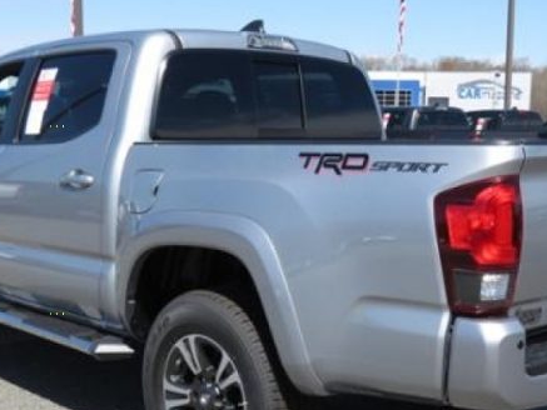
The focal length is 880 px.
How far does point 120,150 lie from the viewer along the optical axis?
13.6ft

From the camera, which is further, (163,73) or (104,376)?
(104,376)

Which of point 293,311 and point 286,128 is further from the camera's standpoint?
point 286,128

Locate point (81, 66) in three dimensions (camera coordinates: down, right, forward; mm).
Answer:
(-716, -993, 4638)

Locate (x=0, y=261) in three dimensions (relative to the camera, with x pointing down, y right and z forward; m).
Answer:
(0.32, -1.54, 5.01)

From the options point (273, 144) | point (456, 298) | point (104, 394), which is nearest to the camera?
point (456, 298)

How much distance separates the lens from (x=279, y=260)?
3344mm

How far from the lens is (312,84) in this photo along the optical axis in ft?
16.5

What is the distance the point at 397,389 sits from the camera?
10.1ft

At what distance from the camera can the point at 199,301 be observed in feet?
12.3

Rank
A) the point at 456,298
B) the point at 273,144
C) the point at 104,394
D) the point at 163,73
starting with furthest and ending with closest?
1. the point at 104,394
2. the point at 163,73
3. the point at 273,144
4. the point at 456,298

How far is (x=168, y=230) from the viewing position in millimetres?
3773

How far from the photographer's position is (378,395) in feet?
10.5

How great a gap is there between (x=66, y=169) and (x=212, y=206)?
112cm

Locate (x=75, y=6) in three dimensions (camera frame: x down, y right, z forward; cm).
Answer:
(-299, -298, 1353)

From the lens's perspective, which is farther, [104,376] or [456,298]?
[104,376]

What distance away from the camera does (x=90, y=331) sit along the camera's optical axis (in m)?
4.40

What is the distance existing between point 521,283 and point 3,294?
329cm

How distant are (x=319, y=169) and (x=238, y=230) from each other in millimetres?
454

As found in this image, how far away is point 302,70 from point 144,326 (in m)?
1.73

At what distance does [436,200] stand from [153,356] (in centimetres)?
164

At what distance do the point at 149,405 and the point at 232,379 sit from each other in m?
0.56

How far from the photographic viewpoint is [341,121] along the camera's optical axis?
205 inches
